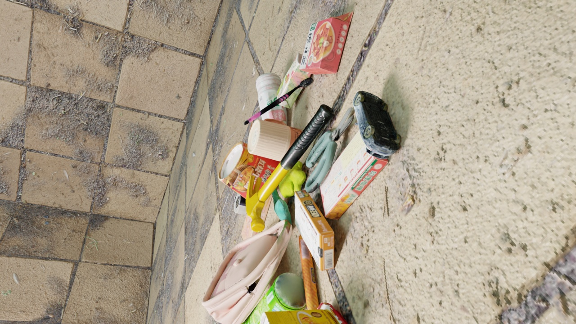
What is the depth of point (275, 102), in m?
0.913
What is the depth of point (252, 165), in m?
0.957
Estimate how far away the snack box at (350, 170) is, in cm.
67.3
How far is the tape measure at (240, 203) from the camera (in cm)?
119.4
